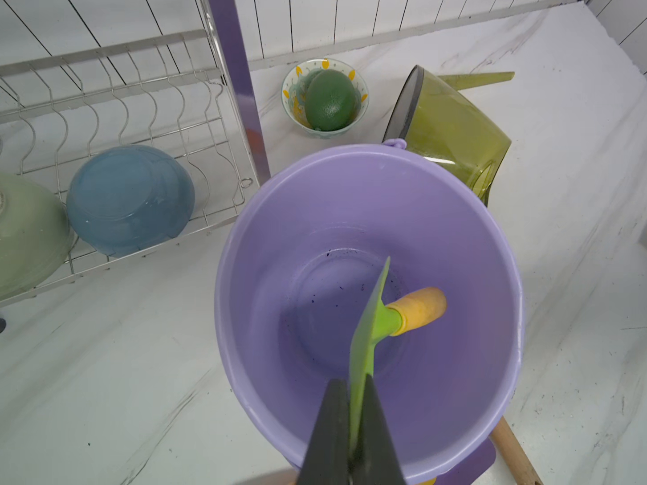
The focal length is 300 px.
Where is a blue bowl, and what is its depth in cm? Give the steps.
Location: (129, 200)
Endpoints: (112, 149), (146, 247)
Span in pixels = sqrt((146 - 112)^2 + (247 - 149)^2) = 104 px
Actual span ≈ 9.6 cm
Depth = focal length * actual span / span in pixels = 300 * 9.6 / 104 = 27.7 cm
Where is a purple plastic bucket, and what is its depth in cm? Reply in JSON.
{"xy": [364, 203], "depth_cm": 28.7}
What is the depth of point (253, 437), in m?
0.310
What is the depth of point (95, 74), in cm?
38.0
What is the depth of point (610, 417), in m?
0.363
